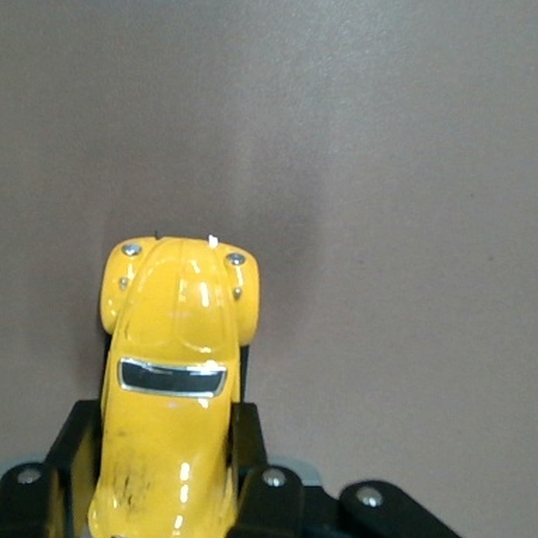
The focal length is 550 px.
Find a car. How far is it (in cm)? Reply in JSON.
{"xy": [172, 388], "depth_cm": 14.7}
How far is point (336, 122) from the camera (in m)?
0.177
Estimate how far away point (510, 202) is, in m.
0.179
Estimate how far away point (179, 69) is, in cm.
17.6
